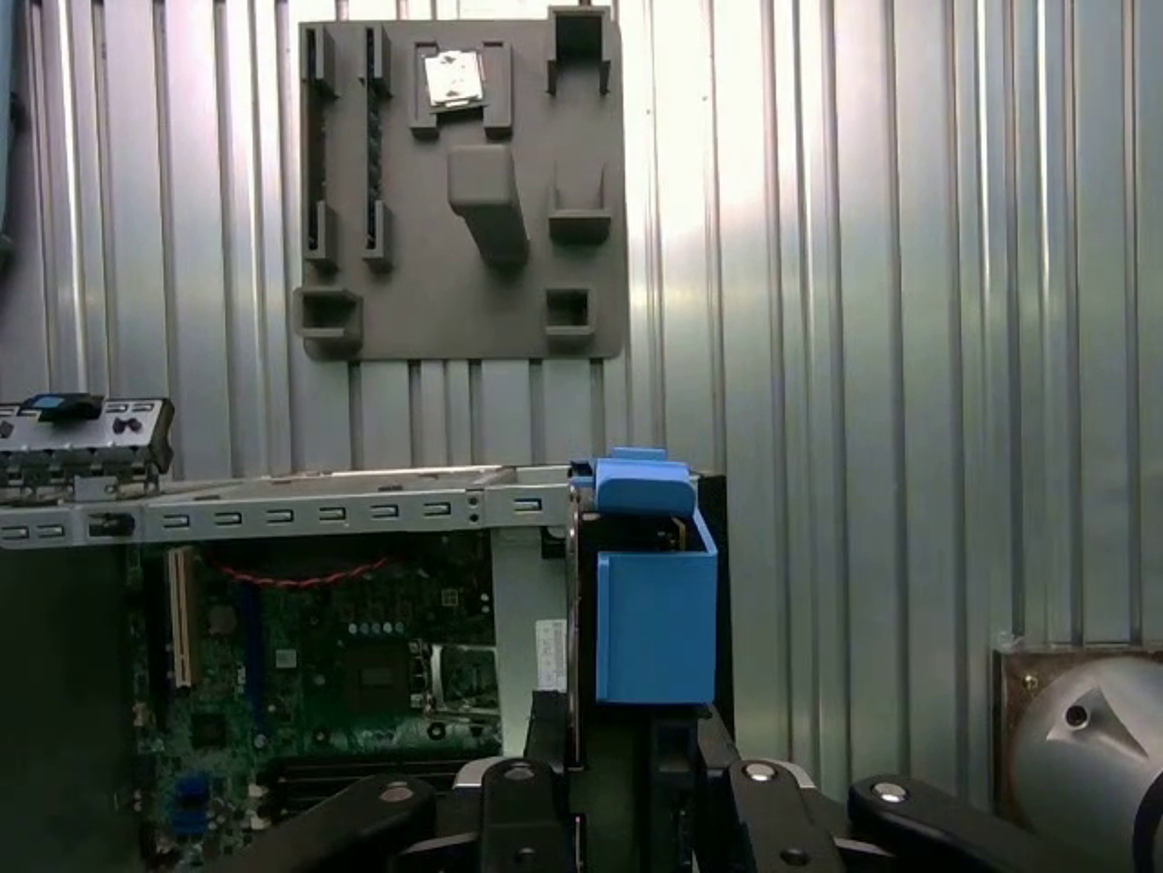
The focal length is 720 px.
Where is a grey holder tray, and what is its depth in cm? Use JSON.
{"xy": [466, 210], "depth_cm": 33.5}
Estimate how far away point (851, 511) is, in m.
0.476
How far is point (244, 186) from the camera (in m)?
0.469
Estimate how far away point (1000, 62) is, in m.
0.473
